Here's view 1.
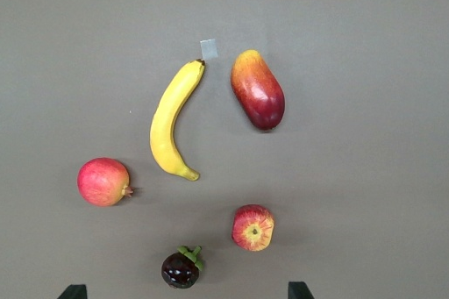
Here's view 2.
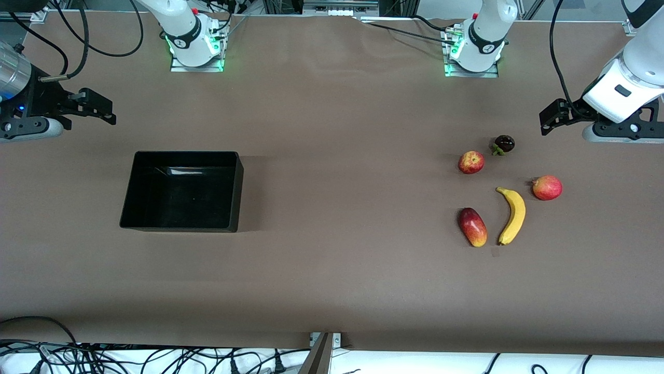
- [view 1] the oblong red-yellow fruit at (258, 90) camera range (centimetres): 48.7
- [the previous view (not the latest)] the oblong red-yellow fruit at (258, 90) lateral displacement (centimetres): right: 7.7
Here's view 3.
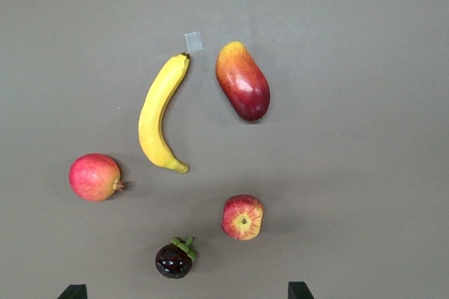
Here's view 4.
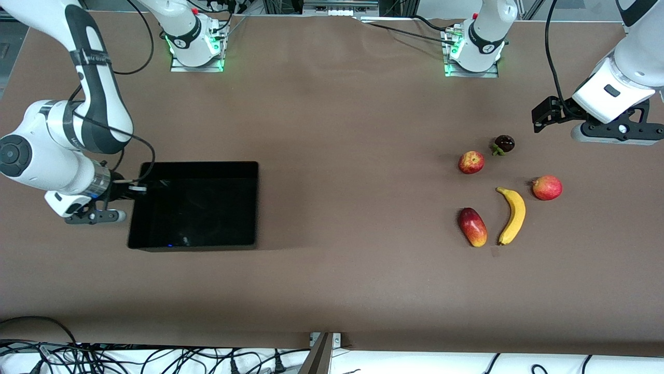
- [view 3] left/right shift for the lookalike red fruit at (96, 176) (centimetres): left: 16.7
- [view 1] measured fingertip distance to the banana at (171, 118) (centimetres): 38.3
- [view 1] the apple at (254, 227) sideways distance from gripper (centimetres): right: 7.4
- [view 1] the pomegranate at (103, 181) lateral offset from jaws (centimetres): left: 15.2
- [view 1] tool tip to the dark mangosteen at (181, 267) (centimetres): 39.0
